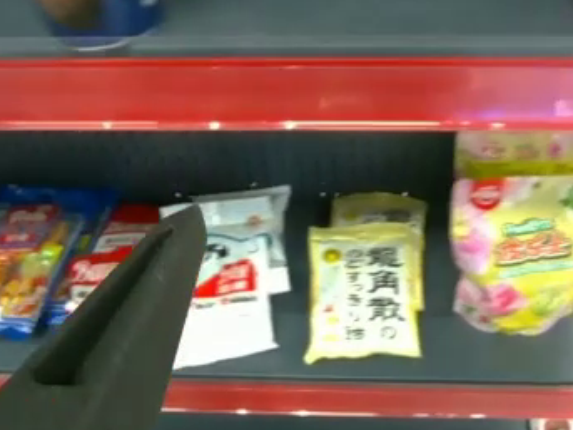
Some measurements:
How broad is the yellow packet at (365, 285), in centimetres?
Something like 11.8 cm.
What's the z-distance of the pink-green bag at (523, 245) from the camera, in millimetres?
The camera is 574 mm from the pink-green bag at (523, 245).
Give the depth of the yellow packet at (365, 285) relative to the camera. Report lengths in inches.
Around 26.6 in.
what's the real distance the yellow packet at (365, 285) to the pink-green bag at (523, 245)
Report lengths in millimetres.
Somewhere around 200 mm.
